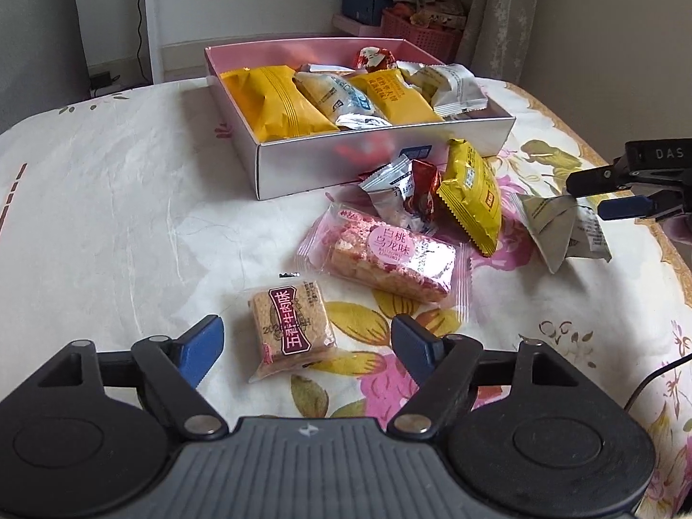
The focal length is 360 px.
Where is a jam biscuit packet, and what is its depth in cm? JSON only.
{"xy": [295, 332], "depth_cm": 15.7}
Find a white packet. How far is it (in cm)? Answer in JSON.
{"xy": [563, 224], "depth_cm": 20.2}
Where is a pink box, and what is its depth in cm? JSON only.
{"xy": [314, 162], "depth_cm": 23.0}
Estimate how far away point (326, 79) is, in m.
0.30
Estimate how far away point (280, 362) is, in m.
0.15
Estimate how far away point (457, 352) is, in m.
0.09
